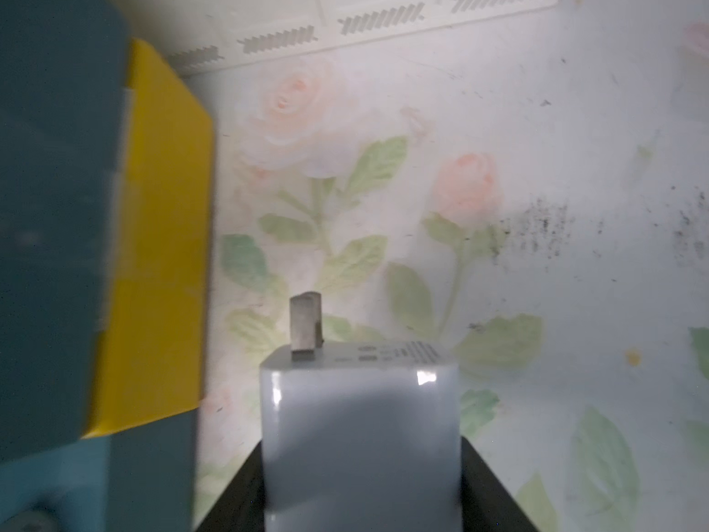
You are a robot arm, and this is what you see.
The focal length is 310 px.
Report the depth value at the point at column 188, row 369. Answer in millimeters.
179

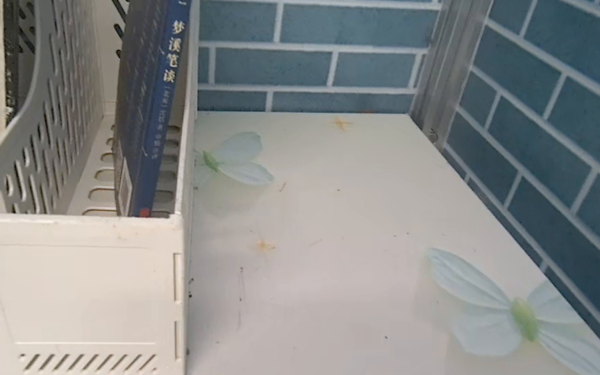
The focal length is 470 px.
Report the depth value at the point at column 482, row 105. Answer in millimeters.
494

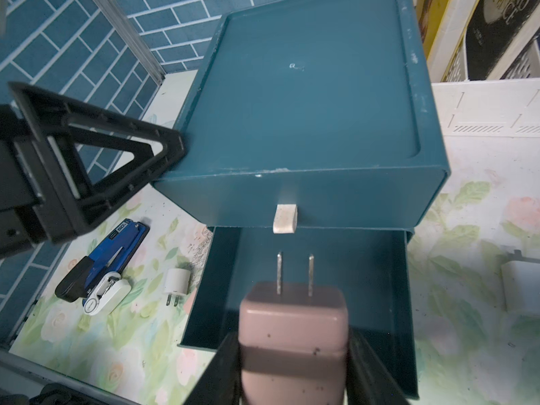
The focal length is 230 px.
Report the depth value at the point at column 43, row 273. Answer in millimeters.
529

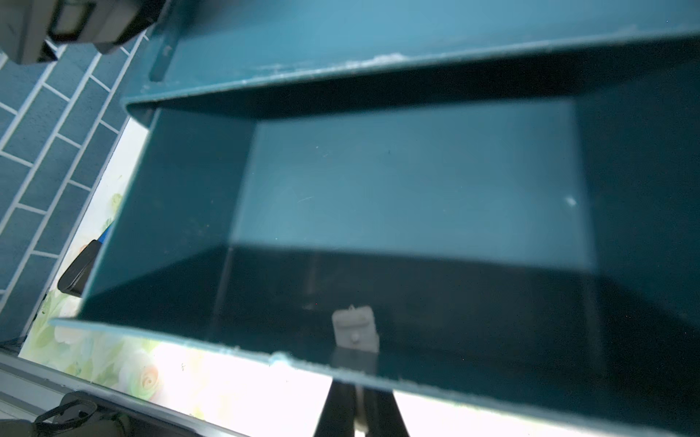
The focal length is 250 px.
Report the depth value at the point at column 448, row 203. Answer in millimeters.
108

